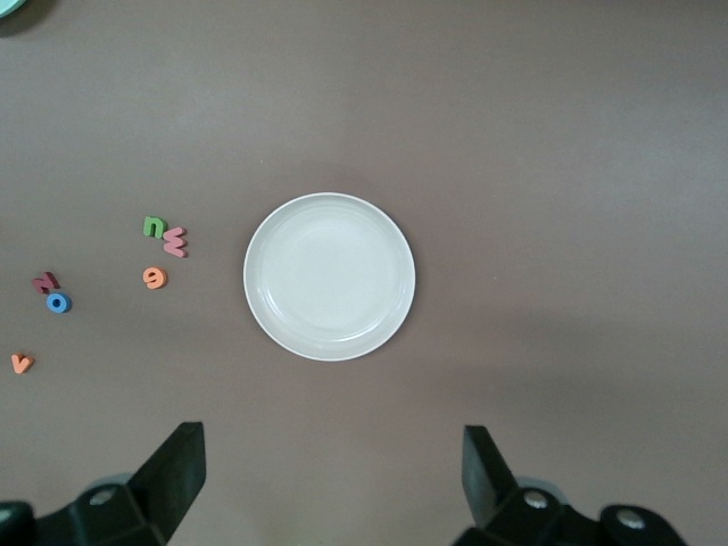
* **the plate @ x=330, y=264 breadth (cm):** 20
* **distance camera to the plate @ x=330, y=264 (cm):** 53
